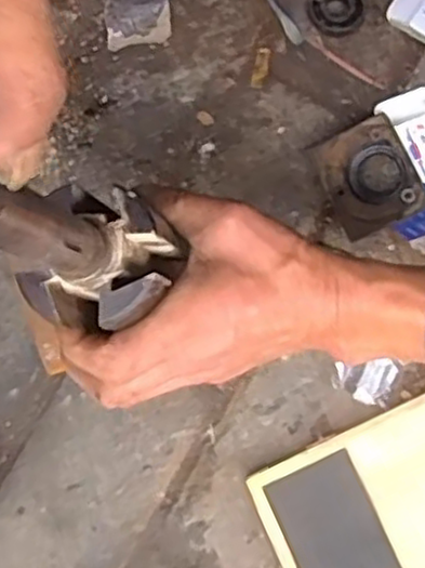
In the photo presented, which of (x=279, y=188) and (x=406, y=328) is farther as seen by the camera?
(x=279, y=188)

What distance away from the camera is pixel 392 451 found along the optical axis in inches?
22.60

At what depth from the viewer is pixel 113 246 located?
355 millimetres

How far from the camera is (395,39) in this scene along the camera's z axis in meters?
0.604

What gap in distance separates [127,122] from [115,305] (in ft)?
0.970

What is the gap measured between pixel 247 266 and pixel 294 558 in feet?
0.880

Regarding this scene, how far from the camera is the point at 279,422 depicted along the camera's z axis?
1.951 feet

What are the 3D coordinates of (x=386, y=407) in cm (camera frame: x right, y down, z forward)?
(13.4, 9.2, 58.7)

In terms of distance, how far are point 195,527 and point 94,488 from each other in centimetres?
8.2

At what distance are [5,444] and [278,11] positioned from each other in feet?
1.357

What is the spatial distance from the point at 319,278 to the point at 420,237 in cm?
22.7

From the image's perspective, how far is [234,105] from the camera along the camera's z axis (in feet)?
2.011

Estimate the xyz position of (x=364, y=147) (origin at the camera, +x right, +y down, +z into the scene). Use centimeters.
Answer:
(12.0, -10.7, 57.4)

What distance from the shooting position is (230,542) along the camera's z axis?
596 millimetres

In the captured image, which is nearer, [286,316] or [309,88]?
[286,316]

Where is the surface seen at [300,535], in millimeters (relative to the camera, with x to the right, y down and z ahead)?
(64, 177, 569)

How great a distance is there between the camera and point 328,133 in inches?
23.74

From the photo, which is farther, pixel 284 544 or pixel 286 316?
pixel 284 544

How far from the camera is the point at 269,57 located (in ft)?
1.992

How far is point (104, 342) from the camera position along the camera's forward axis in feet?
1.235

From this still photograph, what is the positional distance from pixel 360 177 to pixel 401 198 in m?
0.048
